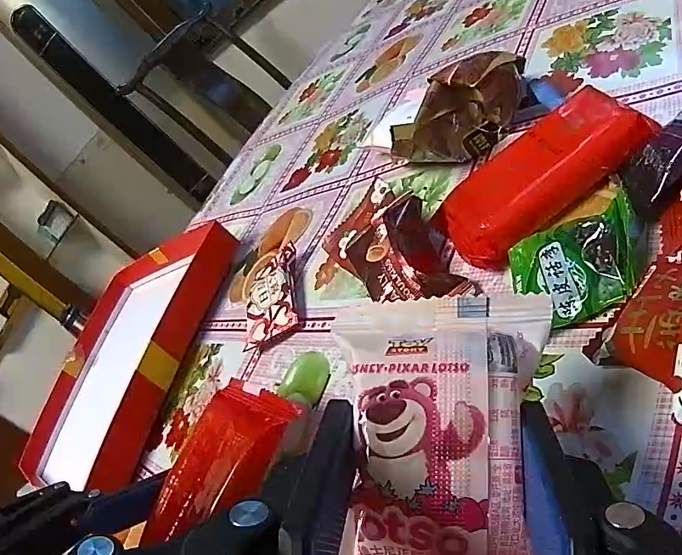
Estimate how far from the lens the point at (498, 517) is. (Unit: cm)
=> 9.5cm.
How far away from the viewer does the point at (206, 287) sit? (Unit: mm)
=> 403mm.
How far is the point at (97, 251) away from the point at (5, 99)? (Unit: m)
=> 0.792m.
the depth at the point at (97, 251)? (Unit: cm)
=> 212.8cm.
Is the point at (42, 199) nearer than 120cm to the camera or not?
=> No.
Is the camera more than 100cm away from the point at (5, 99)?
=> Yes.
